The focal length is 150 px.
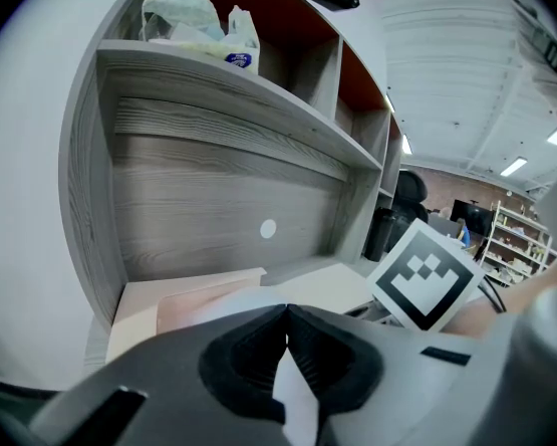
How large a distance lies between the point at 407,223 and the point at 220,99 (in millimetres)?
848

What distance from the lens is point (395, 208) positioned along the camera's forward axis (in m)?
0.652

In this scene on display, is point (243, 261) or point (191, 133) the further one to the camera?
point (243, 261)

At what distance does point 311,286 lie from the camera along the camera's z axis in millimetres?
344

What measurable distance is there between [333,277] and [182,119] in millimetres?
481

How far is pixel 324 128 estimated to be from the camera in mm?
227

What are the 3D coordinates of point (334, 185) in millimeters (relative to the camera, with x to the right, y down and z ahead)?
(187, -128, 482)

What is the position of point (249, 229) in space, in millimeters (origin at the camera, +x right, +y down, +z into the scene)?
(-65, 14, 337)

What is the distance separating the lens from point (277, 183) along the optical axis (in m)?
0.347

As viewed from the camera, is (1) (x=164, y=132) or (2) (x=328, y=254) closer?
(1) (x=164, y=132)

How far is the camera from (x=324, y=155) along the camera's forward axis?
1.288ft

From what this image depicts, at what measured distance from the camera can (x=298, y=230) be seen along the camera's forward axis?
17.35 inches

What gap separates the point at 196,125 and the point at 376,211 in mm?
626

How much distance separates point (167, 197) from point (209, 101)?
6.35 inches

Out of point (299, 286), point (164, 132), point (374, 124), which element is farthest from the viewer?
point (374, 124)

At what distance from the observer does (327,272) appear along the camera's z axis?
1.359ft

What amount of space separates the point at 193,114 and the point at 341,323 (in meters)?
0.306

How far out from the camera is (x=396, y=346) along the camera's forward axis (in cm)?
3.9

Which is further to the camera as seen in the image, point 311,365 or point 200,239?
point 200,239

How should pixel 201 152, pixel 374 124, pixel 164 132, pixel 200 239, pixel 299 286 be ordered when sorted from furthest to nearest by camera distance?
pixel 374 124 > pixel 299 286 > pixel 200 239 > pixel 201 152 > pixel 164 132

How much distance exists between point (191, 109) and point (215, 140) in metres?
0.063

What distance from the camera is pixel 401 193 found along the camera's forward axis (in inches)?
24.28

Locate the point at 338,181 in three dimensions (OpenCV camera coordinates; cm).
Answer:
(20.5, -14.5, 48.9)
